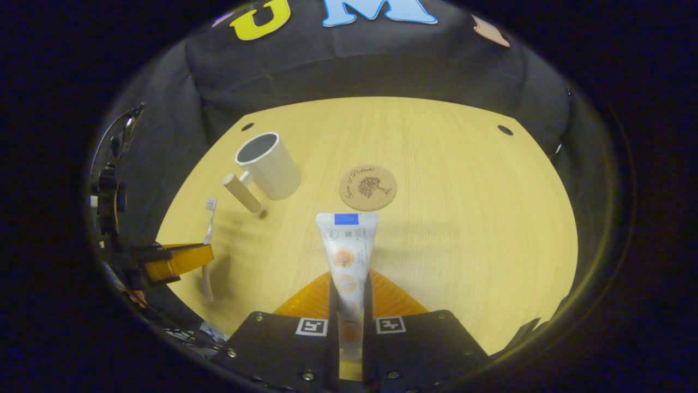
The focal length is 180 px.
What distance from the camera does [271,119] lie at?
0.514 m

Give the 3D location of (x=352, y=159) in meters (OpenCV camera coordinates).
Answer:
(0.005, -0.087, 0.318)

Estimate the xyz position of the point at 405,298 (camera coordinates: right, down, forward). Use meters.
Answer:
(0.036, 0.071, 0.092)

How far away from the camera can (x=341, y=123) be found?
41.0 cm

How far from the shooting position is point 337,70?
378mm

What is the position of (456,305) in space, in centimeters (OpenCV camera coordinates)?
(13.1, 14.6, 14.9)

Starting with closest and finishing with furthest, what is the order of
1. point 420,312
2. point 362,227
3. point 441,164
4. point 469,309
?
point 420,312 → point 362,227 → point 469,309 → point 441,164

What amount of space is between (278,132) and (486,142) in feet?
1.829

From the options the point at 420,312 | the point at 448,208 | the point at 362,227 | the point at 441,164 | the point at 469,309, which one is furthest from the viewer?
the point at 441,164

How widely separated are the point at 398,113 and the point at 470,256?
421 millimetres

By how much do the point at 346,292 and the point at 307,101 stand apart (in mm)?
667

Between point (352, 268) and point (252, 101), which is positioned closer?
point (352, 268)

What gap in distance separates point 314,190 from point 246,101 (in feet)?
1.935

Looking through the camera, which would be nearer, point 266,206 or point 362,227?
point 362,227

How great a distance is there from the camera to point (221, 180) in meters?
0.361

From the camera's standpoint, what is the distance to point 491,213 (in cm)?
20.7

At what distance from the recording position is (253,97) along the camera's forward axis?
484 mm

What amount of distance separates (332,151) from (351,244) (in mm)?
275

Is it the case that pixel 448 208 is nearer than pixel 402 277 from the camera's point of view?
No

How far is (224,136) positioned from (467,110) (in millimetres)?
921

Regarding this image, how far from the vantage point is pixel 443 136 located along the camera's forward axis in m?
0.327

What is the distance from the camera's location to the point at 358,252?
11.2 centimetres

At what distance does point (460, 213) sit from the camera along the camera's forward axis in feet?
0.721
